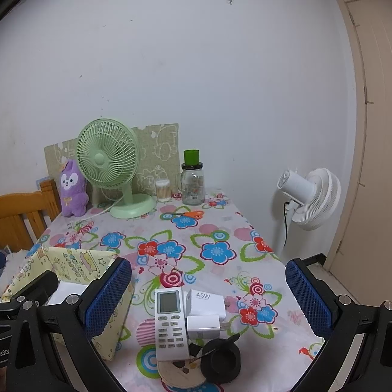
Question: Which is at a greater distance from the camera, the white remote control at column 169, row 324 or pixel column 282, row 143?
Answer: Pixel column 282, row 143

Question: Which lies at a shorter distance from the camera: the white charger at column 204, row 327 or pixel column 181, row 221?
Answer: The white charger at column 204, row 327

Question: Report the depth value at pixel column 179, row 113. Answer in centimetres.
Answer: Approx. 66.1 cm

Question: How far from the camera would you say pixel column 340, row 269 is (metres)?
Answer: Approx. 0.972 m

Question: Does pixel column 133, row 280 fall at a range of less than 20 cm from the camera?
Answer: Nope

